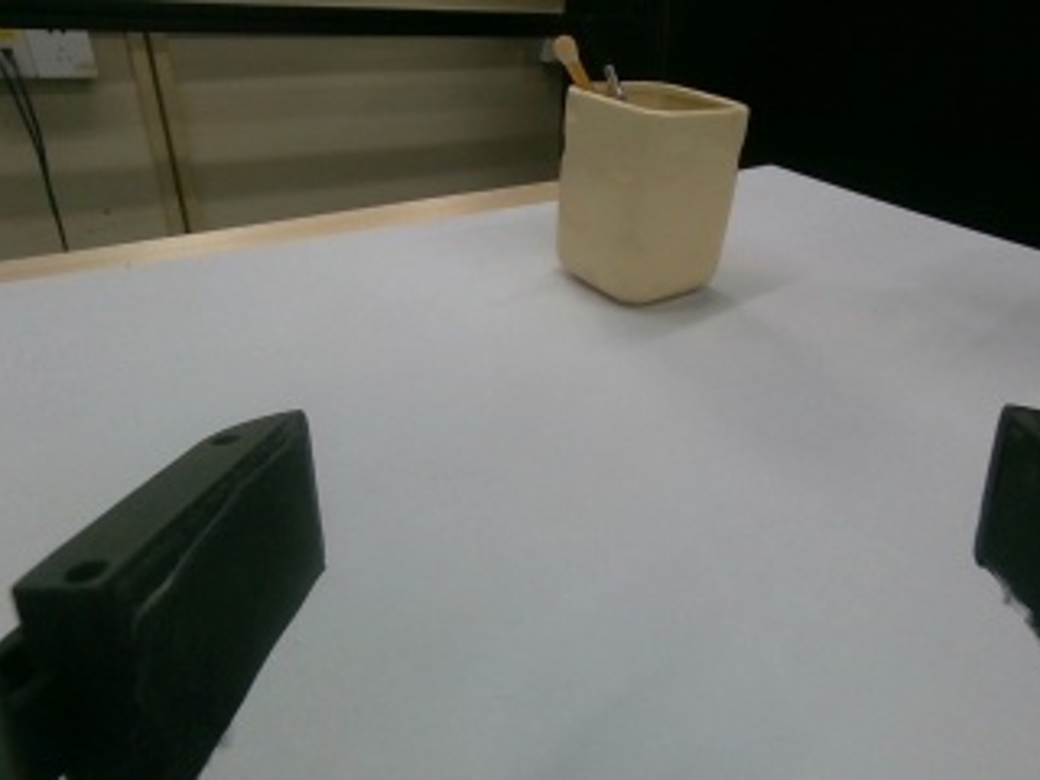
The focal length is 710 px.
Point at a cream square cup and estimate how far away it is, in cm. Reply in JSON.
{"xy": [651, 147], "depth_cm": 35.9}
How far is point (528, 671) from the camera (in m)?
0.201
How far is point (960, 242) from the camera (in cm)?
57.7
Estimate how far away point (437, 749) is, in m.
0.179
